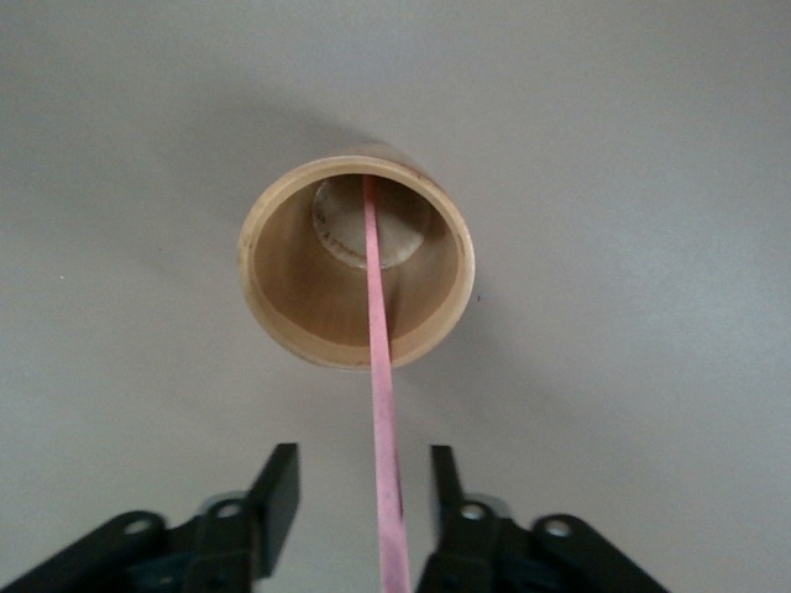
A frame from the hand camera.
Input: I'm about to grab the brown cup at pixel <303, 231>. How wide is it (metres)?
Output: 0.080 m
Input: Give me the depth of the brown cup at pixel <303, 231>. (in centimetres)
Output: 24.7 cm
